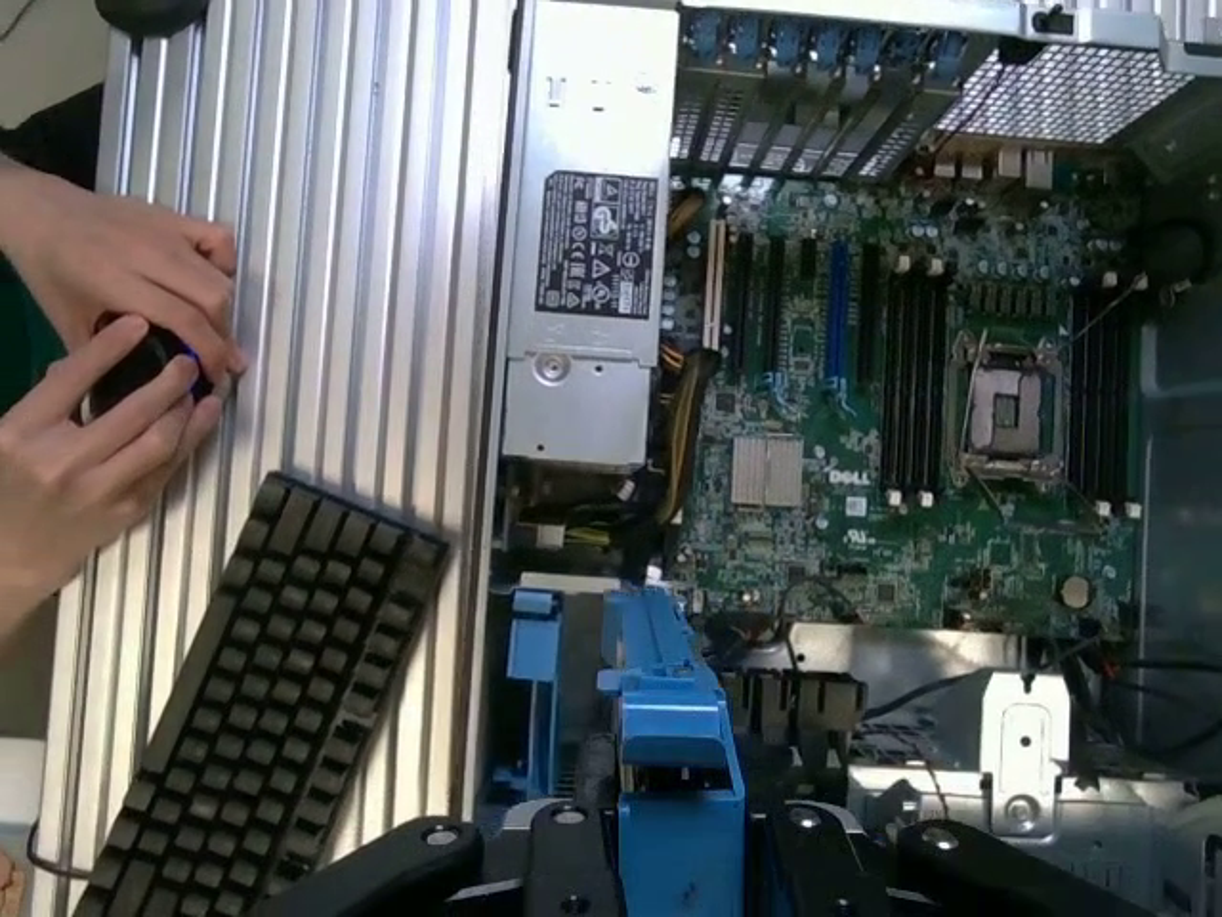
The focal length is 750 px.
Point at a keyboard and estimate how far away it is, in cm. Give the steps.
Position in the image: (312, 621)
Opposite edges: (174, 689), (355, 768)
Size in the image = sqrt((355 - 174)^2 + (768 - 689)^2) = 197 px
True size ≈ 11.8 cm
Distance from the camera = focal length * true size / size in the image = 750 * 11.8 / 197 = 44.9 cm
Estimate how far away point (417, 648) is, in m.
0.47
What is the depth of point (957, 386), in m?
0.48
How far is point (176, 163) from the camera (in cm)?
49.0
